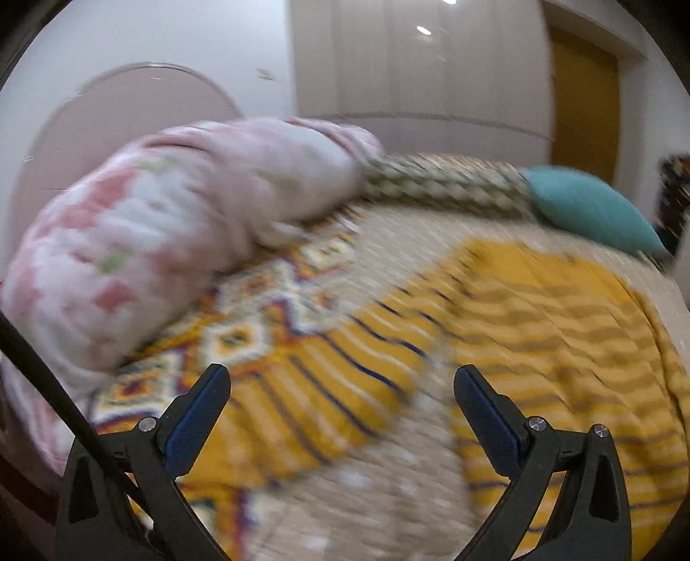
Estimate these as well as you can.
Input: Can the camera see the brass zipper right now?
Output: Nope
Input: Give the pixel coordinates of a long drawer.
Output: Long drawer not found
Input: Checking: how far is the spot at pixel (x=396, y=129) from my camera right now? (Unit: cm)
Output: 181.2 centimetres
